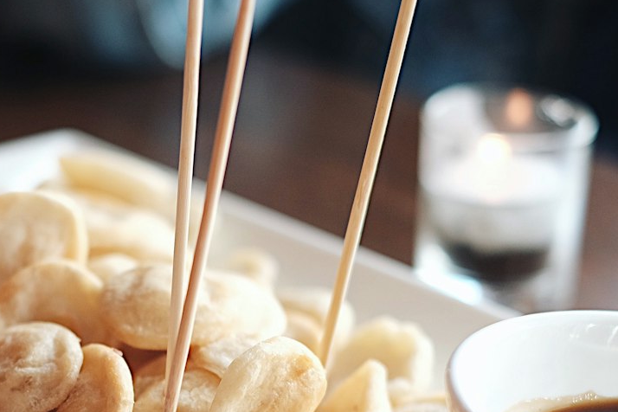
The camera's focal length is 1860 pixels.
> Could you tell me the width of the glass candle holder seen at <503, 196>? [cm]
About 5.2cm across.
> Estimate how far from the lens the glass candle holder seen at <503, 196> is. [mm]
Maybe 569mm.
